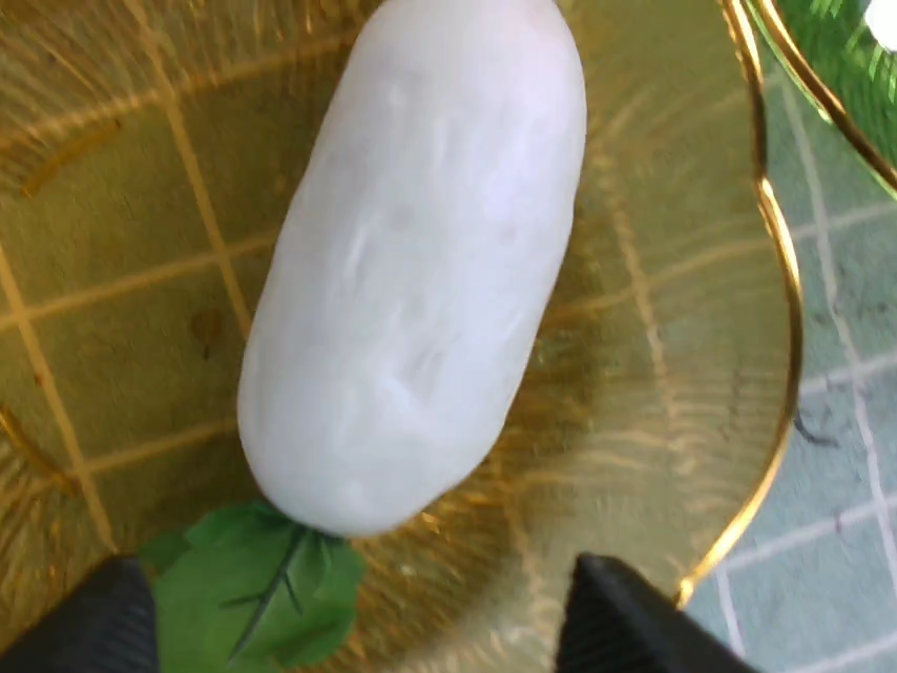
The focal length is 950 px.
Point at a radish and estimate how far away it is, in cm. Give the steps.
Position in the image: (422, 243)
Edge pixels: (287, 216), (546, 302)
Size in pixels = sqrt((546 - 287)^2 + (302 - 216)^2) = 273 px
Actual size: about 5.4 cm
Distance = focal length * actual size / size in pixels = 950 * 5.4 / 273 = 18.8 cm
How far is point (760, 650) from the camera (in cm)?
25.4
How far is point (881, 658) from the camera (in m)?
0.260
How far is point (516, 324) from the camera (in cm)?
18.7
